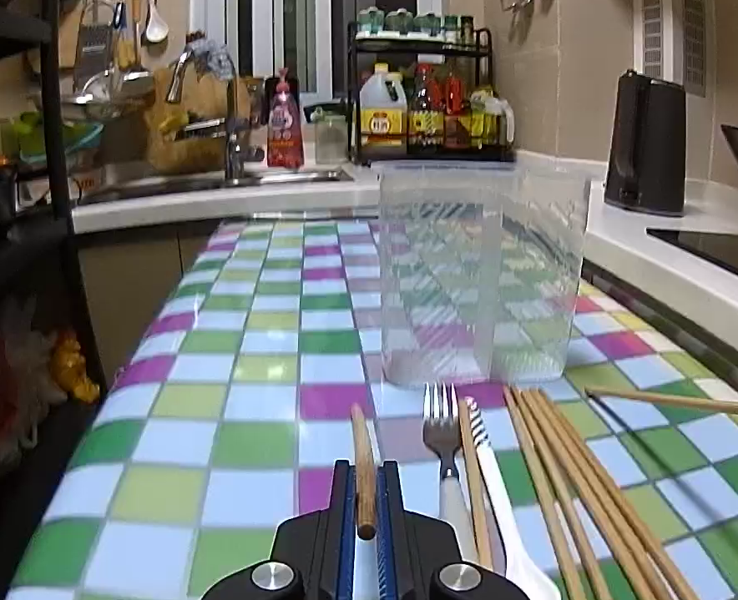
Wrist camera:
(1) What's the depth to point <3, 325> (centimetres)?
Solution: ~83.8 cm
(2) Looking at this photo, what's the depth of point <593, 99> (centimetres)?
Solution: ~105.2 cm
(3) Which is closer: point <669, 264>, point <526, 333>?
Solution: point <526, 333>
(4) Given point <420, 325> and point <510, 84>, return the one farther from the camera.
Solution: point <510, 84>
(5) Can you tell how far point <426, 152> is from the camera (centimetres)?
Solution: ~134.1 cm
